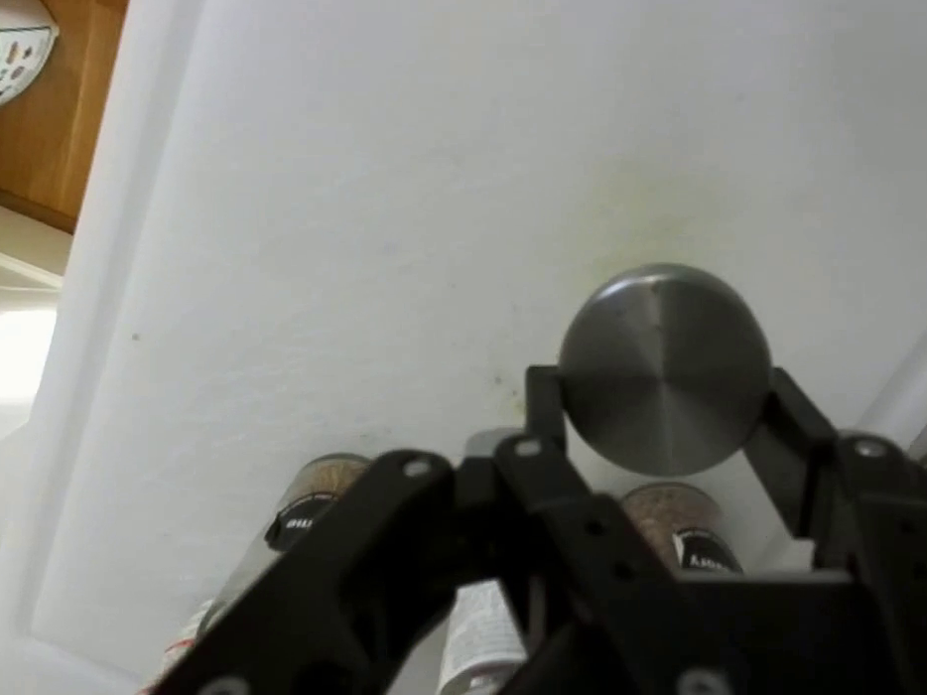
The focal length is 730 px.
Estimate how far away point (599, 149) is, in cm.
21.9
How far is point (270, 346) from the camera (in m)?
0.250
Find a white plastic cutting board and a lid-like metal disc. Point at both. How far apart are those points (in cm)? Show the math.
White plastic cutting board: pixel (400, 152), depth ≈ 22.4 cm
Lid-like metal disc: pixel (665, 348), depth ≈ 14.6 cm
Gap across the image ≈ 8.9 cm
Depth gap = 22.4 - 14.6 = 7.8 cm
Straight-line distance = sqrt(gap across the image^2 + depth gap^2) = sqrt(8.9^2 + 7.8^2) = 11.8 cm
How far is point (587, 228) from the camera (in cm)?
22.8
